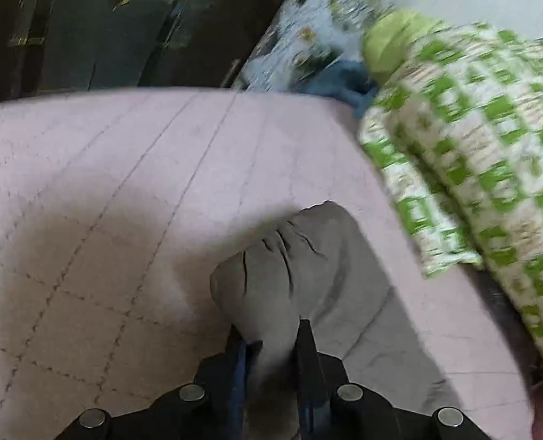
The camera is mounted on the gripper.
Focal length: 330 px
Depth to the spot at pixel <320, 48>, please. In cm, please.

~51.1 cm.

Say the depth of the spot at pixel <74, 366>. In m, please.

~0.103 m.

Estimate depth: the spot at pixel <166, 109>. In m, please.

~0.241 m.

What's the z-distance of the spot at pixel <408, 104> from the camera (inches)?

~10.8 in.

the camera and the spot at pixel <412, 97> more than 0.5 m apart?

No.

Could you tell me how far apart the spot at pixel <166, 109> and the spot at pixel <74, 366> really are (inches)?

~7.9 in.

